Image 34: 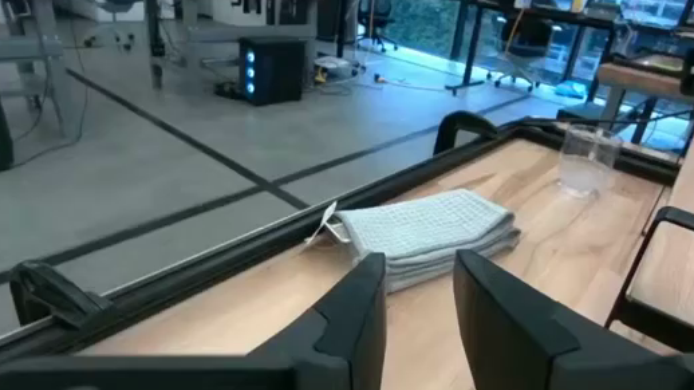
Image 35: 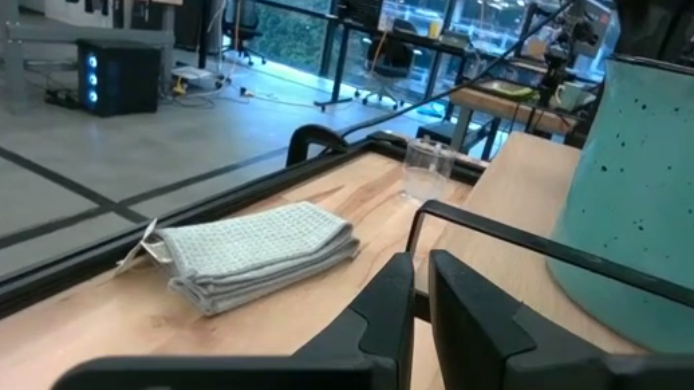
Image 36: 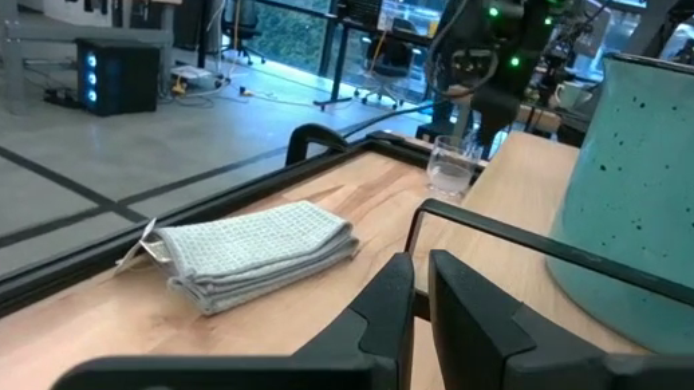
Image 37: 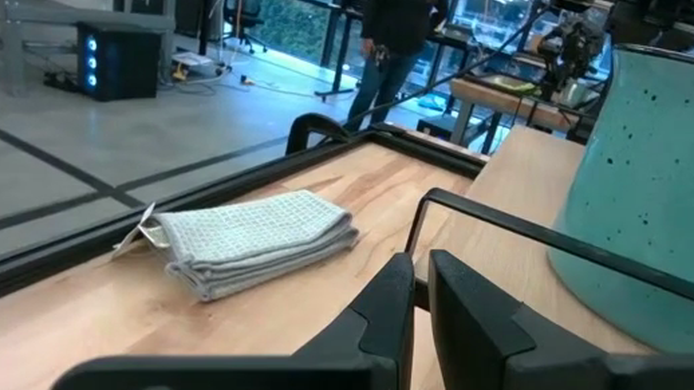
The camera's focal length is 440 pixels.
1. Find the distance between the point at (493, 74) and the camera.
approx. 2.43 metres
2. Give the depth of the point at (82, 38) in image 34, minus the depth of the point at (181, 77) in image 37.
0.94 metres
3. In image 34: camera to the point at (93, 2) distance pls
approx. 4.68 metres
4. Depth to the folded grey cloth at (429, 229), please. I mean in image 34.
approx. 0.42 metres
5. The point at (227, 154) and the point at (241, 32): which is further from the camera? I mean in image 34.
the point at (241, 32)
